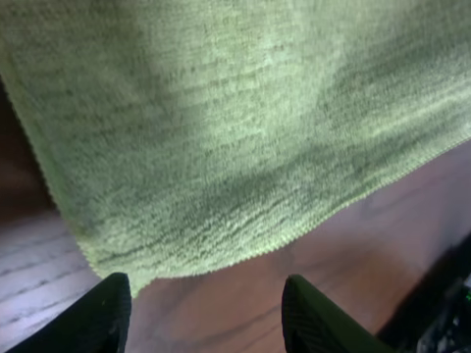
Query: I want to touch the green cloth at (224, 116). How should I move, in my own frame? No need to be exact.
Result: Right: 1 cm, up: 3 cm and forward: 7 cm.
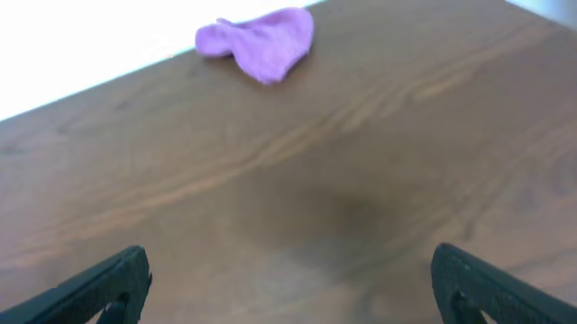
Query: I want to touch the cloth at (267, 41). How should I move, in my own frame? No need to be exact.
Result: Left: 3 cm, up: 5 cm and forward: 43 cm.
